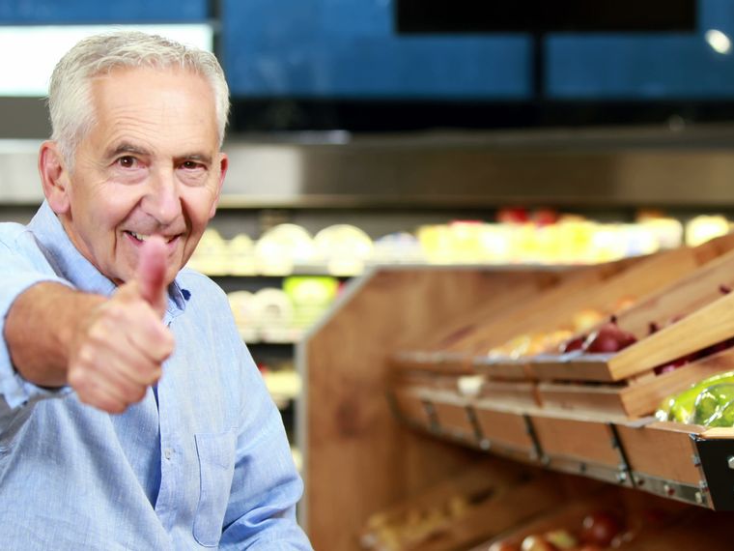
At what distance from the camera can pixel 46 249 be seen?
60.6 inches

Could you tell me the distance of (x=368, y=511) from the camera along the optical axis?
455 centimetres

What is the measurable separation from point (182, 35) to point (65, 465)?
5895 mm

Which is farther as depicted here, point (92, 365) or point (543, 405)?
point (543, 405)

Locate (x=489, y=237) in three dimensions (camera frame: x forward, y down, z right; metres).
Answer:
(6.28, -0.17, 0.56)

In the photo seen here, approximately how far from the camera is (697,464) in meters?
1.73

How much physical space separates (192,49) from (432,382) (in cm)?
253

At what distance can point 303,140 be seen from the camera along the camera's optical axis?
701cm

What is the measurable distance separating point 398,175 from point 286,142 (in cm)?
60

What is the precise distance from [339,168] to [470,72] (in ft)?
4.23

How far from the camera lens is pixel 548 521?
3.58 metres

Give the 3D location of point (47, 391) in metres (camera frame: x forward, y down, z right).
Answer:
(1.20, 0.10, -0.28)

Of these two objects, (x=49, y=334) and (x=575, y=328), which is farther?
(x=575, y=328)

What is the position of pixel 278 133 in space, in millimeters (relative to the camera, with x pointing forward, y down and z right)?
(7360, -752, -469)

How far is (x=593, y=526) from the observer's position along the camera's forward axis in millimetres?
3331

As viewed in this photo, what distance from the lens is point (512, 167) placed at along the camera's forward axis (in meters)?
6.59

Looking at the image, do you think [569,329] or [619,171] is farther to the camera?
[619,171]

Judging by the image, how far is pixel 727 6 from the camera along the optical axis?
295 inches

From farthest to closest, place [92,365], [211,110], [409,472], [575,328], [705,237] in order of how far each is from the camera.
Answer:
[705,237] → [409,472] → [575,328] → [211,110] → [92,365]

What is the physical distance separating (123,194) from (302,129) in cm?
599

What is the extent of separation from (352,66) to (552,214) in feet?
4.86

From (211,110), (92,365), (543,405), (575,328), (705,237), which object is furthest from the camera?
(705,237)

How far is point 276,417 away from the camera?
1.84 m
